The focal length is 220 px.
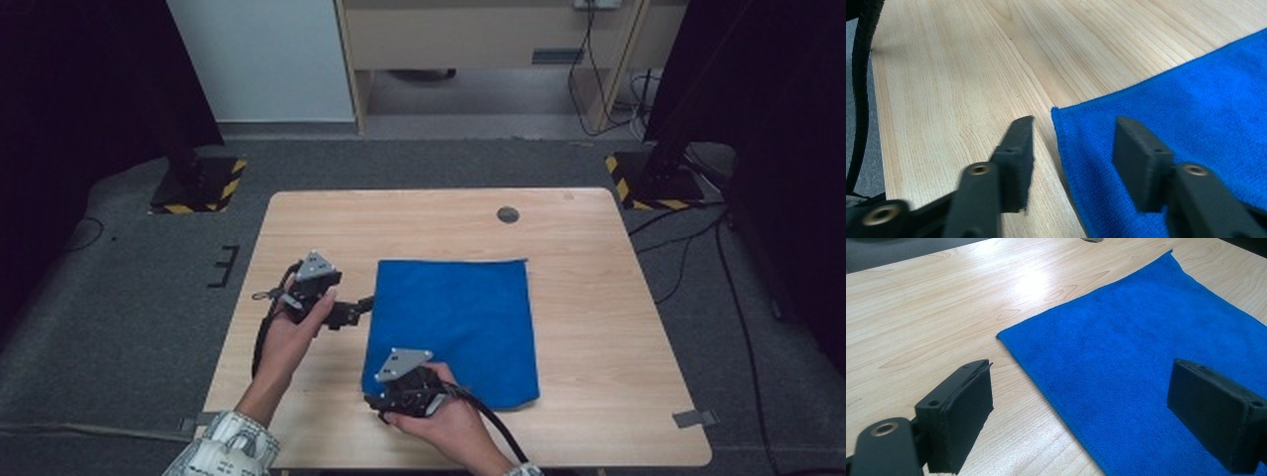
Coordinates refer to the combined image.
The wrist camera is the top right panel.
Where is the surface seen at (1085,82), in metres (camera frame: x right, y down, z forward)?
(0.022, -0.028, 0.166)

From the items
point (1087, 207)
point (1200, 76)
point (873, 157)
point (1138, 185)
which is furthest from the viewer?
point (873, 157)

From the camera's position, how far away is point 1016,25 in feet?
0.67

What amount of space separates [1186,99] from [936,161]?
0.17 m

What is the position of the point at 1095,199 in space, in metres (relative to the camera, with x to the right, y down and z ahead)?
(0.022, 0.045, 0.122)

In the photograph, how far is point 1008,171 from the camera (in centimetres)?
7.2

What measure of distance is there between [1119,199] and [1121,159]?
40 millimetres

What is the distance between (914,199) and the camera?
12.7cm

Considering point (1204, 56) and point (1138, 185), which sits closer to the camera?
point (1138, 185)

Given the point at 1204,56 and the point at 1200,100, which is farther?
the point at 1204,56

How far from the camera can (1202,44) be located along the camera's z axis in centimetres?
18.0

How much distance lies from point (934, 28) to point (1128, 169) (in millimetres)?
220

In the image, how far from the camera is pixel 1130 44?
0.18 metres

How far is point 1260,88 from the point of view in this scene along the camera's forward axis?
0.15m

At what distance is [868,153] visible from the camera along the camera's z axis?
0.82 m

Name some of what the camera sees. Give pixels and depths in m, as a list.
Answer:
- cloth [1194, 99]: 0.151 m

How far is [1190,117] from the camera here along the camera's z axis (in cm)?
14.4

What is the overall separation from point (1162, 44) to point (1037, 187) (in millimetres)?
155
